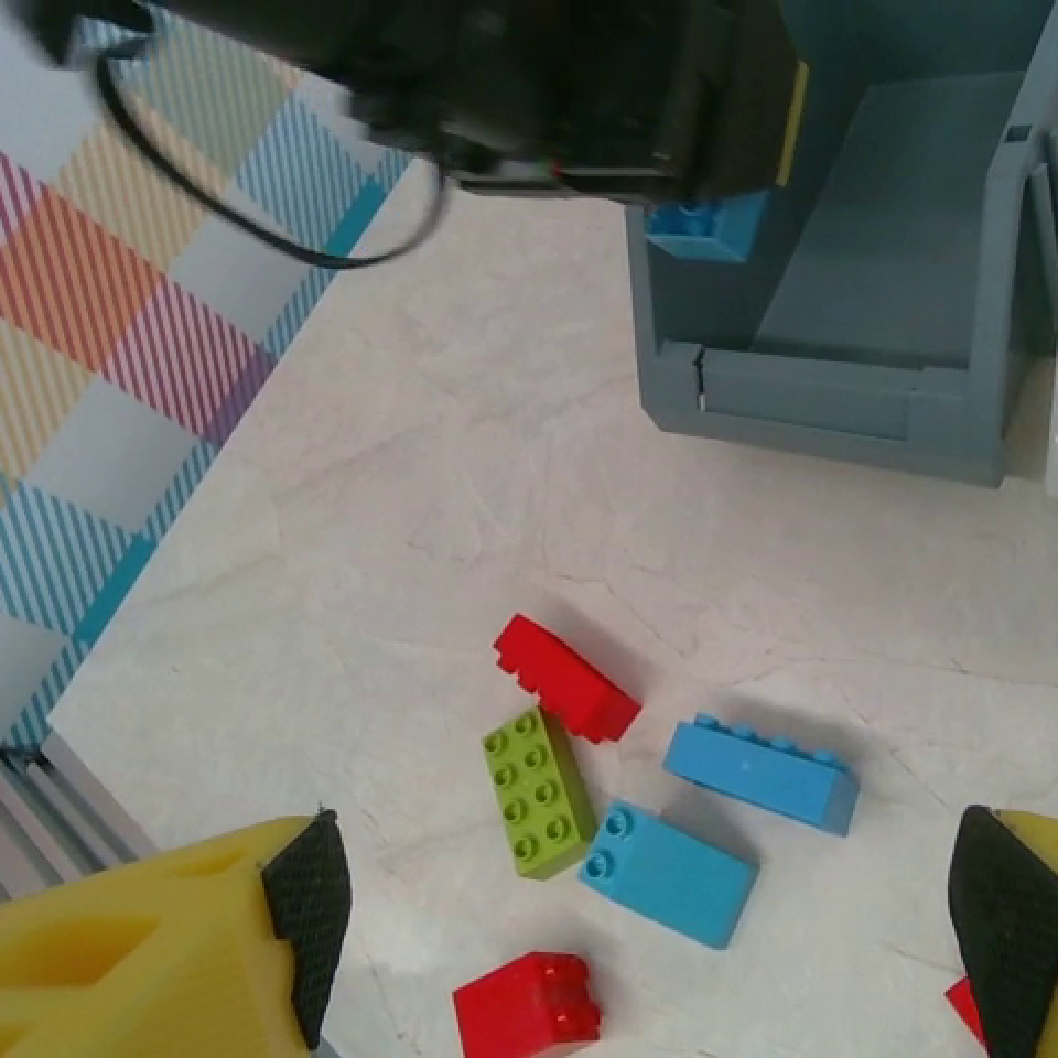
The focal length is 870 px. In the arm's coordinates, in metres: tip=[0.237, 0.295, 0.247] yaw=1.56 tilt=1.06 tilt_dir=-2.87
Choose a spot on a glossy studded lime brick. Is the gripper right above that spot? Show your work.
Glossy studded lime brick: pixel (538, 783)
Going straight down, the gripper lands at: (973, 980)
Offset right in the picture ≈ -0.152 m
Offset up in the picture ≈ 0.075 m
Picture right, in the arm's axes = (cos(yaw), sin(yaw)) = (cos(1.56), sin(1.56)) = (0.011, 1.000)
Picture up, in the arm's axes = (-sin(yaw), cos(yaw)) = (-1.000, 0.011)
Move = offset right · picture right + offset up · picture up = -0.152 · (0.011, 1.000) + 0.075 · (-1.000, 0.011) = (-0.077, -0.151) m
Target = tip + move = (0.237, 0.295) + (-0.077, -0.151) = (0.160, 0.144) m
Length of the move = √((-0.077)² + (-0.151)²) = 0.169 m
Lined up (within 0.02 m)? 0.169 ≥ 0.02, so no
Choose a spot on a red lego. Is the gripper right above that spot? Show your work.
Red lego: pixel (534, 1008)
Going straight down, the gripper lands at: (973, 980)
Offset right in the picture ≈ -0.144 m
Offset up in the picture ≈ -0.007 m
Picture right, in the arm's axes = (cos(yaw), sin(yaw)) = (cos(1.56), sin(1.56)) = (0.011, 1.000)
Picture up, in the arm's axes = (-sin(yaw), cos(yaw)) = (-1.000, 0.011)
Move = offset right · picture right + offset up · picture up = -0.144 · (0.011, 1.000) + (-0.007) · (-1.000, 0.011) = (0.005, -0.144) m
Target = tip + move = (0.237, 0.295) + (0.005, -0.144) = (0.242, 0.151) m
Length of the move = √(0.005² + (-0.144)²) = 0.144 m
Lined up (within 0.02 m)? 0.144 ≥ 0.02, so no
